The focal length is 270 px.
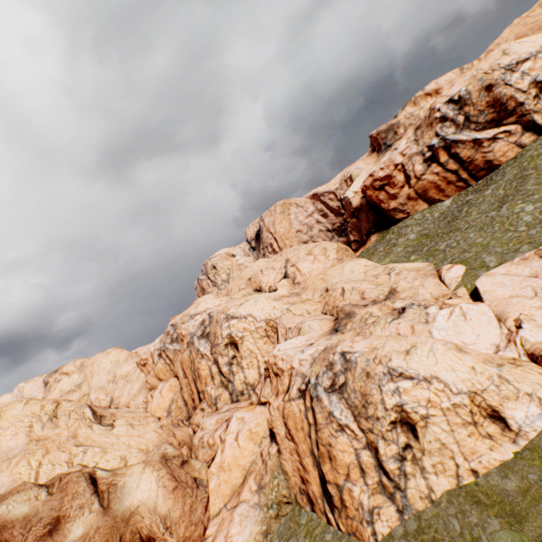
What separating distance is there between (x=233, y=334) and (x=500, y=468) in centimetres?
2956

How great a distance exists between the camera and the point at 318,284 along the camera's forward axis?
44.2 m

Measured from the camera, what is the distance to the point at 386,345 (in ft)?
58.3

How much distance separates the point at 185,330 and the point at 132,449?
2587 centimetres

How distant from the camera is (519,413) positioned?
1397 cm

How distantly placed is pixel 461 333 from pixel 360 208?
46.5 meters

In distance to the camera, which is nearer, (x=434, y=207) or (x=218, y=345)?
(x=218, y=345)

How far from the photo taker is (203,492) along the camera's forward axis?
2188 centimetres

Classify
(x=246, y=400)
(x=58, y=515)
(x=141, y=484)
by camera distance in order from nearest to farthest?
(x=58, y=515), (x=141, y=484), (x=246, y=400)

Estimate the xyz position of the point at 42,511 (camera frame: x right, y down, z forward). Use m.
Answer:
(-12.71, 13.37, 15.09)

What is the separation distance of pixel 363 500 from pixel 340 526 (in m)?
2.82

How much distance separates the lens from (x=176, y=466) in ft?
74.8

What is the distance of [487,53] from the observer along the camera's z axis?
54844 millimetres

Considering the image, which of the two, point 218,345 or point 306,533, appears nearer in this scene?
point 306,533

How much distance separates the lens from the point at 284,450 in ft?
65.8

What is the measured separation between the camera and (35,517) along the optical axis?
14719mm

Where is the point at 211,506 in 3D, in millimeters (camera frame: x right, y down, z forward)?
(-4792, 18861, 21750)

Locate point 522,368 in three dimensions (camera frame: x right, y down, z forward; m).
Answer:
(14.50, 5.65, 15.65)

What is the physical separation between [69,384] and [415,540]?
277 ft

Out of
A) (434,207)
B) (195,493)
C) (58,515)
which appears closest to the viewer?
(58,515)

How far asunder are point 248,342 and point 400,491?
24.7 meters

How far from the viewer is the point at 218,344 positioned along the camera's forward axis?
38.0 m

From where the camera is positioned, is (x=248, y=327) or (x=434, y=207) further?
(x=434, y=207)
